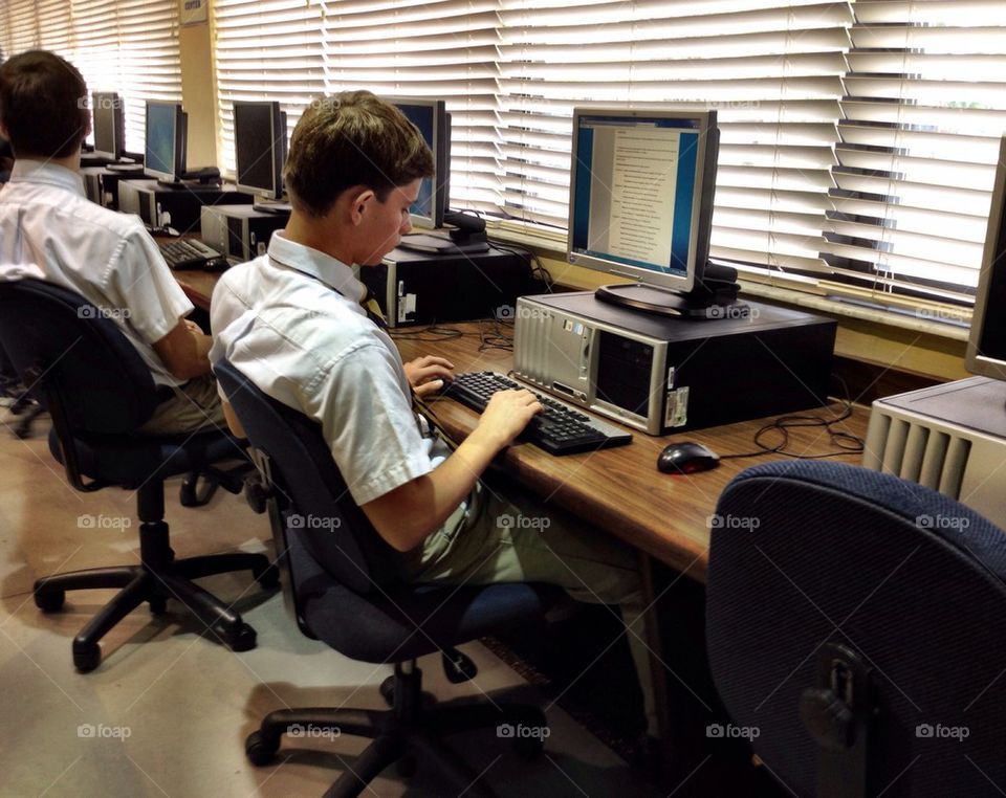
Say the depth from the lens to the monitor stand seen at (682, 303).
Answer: Around 273.0cm
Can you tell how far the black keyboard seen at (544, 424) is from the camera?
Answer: Around 248.7cm
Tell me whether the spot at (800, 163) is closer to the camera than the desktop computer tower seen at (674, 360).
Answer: No
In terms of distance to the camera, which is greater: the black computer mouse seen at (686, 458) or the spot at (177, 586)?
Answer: The spot at (177, 586)
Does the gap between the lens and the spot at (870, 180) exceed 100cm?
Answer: Yes
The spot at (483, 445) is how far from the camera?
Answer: Around 238.0cm
